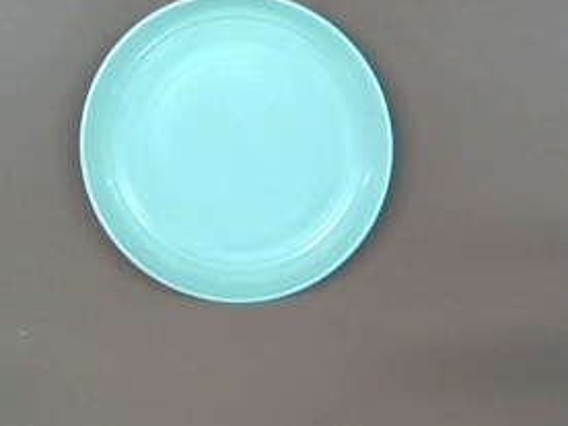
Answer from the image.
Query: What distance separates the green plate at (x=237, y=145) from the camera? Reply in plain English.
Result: Roughly 20.9 inches from the viewpoint.
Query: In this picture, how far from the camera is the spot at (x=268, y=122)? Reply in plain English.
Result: 20.8 inches, roughly.
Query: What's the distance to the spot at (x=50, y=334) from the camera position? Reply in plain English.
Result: 22.0 inches, roughly.
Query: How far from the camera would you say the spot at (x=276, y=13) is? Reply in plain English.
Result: Depth: 19.9 inches.
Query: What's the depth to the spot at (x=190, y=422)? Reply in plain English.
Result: Estimated at 22.4 inches.
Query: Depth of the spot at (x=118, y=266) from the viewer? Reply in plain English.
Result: Maybe 21.6 inches.
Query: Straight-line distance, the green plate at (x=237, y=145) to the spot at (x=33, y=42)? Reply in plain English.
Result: About 5.8 inches apart.
